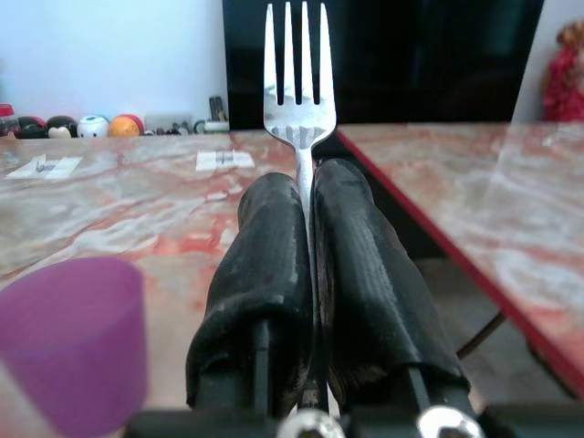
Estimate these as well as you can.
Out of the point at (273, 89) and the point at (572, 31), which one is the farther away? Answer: The point at (572, 31).
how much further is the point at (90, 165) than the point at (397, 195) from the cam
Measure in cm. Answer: 11.6 centimeters.
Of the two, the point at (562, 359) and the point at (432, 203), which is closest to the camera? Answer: The point at (562, 359).
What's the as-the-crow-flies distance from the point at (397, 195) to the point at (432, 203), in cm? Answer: 5.4 centimeters.
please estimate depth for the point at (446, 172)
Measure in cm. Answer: 62.5 centimeters.
